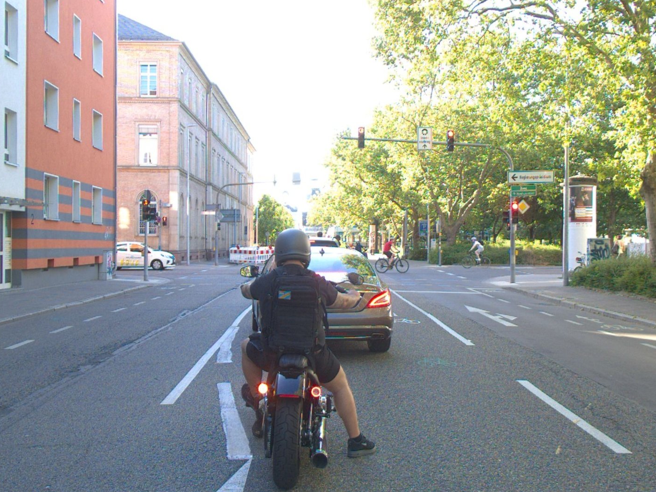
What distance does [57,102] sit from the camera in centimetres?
2449

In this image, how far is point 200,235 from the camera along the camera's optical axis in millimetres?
57220

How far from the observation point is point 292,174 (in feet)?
170

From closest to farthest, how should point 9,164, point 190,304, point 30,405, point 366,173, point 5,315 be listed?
point 30,405, point 5,315, point 190,304, point 9,164, point 366,173

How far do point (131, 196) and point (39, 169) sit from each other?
25770 millimetres

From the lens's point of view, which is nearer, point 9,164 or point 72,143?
point 9,164

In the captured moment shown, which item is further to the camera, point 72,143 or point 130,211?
point 130,211

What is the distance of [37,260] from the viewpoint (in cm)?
2258

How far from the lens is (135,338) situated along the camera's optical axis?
12.5 meters

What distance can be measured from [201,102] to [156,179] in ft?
39.1

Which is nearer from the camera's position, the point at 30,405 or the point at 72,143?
the point at 30,405

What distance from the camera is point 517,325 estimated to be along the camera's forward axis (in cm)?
1455

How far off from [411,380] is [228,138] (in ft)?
218

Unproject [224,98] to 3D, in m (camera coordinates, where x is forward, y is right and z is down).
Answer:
(65.35, -9.02, -12.27)

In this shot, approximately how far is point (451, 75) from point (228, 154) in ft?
166

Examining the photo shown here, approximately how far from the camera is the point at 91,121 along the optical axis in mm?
27878

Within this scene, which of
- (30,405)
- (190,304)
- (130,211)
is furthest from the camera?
(130,211)

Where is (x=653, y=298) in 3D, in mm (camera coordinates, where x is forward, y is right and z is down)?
(19953, 8649, 1338)

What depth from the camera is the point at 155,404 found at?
726cm

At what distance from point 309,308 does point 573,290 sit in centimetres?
2081

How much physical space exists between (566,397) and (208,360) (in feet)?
15.0

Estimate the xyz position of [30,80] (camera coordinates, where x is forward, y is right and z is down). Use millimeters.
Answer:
(21967, -8673, -4597)

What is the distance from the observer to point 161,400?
740 cm
